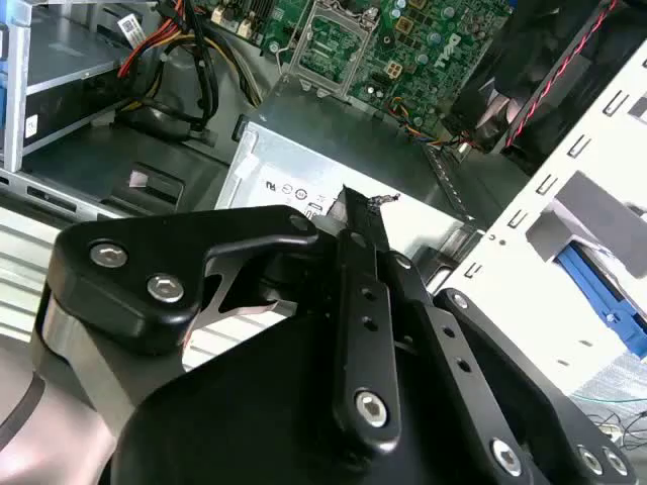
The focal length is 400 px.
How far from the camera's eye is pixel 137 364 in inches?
2.74

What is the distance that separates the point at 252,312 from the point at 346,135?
0.583ft

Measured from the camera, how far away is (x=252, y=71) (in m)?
0.330

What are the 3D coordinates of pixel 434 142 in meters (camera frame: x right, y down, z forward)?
(0.096, -0.084, 0.342)

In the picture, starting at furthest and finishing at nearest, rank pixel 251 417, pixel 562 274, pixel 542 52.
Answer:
pixel 562 274
pixel 542 52
pixel 251 417

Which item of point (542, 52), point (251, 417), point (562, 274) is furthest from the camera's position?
point (562, 274)

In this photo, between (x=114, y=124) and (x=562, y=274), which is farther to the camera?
(x=562, y=274)

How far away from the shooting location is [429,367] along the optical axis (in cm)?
8.5

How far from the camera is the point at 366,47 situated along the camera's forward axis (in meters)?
0.305

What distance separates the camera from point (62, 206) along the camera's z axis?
22.0 cm

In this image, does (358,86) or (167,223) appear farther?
(358,86)

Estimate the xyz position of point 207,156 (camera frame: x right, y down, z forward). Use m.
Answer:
(-0.106, -0.078, 0.368)

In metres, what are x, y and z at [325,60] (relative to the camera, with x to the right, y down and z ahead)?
(0.002, -0.141, 0.312)

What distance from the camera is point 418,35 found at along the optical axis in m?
0.300

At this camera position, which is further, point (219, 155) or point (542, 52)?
point (219, 155)

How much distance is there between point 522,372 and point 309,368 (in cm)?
5.5

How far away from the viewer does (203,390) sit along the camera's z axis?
0.063 meters

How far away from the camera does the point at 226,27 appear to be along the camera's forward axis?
11.71 inches

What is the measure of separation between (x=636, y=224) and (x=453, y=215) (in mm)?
159

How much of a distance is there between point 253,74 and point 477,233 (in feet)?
0.737

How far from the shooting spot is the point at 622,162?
357 mm

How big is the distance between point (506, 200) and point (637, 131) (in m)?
0.218

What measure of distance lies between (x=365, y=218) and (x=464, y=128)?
13.7 centimetres
